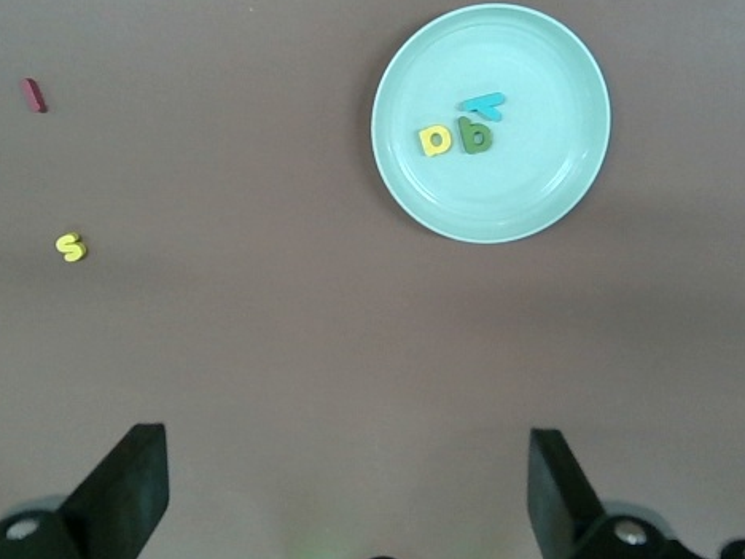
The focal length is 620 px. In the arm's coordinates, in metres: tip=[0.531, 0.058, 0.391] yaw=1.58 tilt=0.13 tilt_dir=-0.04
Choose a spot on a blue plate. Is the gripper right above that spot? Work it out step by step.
Blue plate: at (487, 171)
Going straight down, the gripper lands at: (379, 176)
Offset right in the image ≈ 0.095 m
Offset up in the image ≈ 0.003 m
Image right, in the arm's axes = (cos(yaw), sin(yaw)) = (cos(1.58), sin(1.58)) = (-0.009, 1.000)
Image up, in the arm's axes = (-sin(yaw), cos(yaw)) = (-1.000, -0.009)
Move = offset right * image right + offset up * image up = 0.095 * (-0.009, 1.000) + 0.003 * (-1.000, -0.009) = (-0.004, 0.095) m
New position = tip + move = (0.531, 0.058) + (-0.004, 0.095) = (0.527, 0.153) m
Length of the move = sqrt((-0.004)^2 + 0.095^2) = 0.095 m
Lined up (within 0.02 m)? 0.095 >= 0.02, so no
